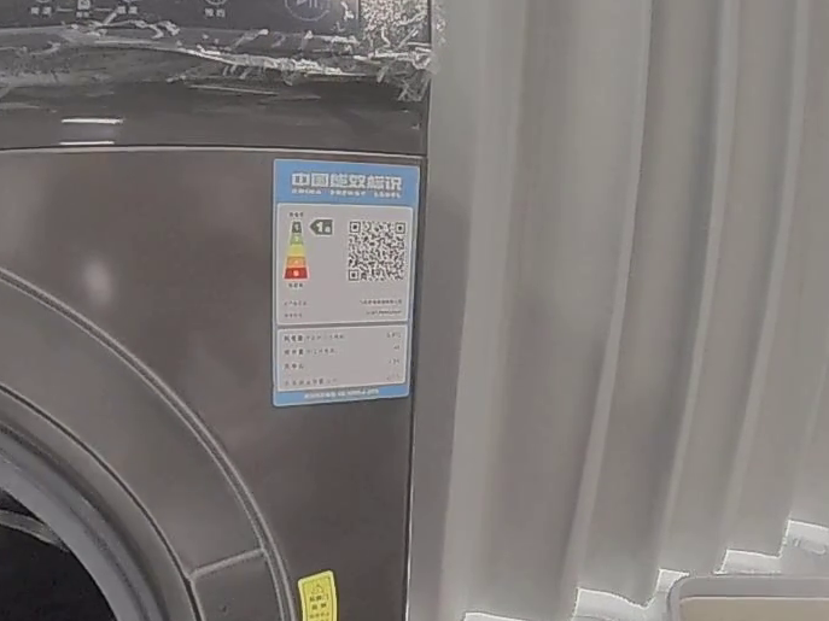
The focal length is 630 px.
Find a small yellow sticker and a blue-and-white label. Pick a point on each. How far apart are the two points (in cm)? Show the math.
Small yellow sticker: pixel (316, 591), depth ≈ 32.1 cm
Blue-and-white label: pixel (340, 218), depth ≈ 27.1 cm
Difference in the image plane ≈ 18.5 cm
Depth difference = 32.1 - 27.1 = 5.0 cm
Straight-line distance = sqrt(difference in the image plane^2 + depth difference^2) = sqrt(18.5^2 + 5.0^2) = 19.2 cm
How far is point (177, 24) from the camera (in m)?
0.217
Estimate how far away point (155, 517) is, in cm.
28.8
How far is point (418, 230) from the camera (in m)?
0.287
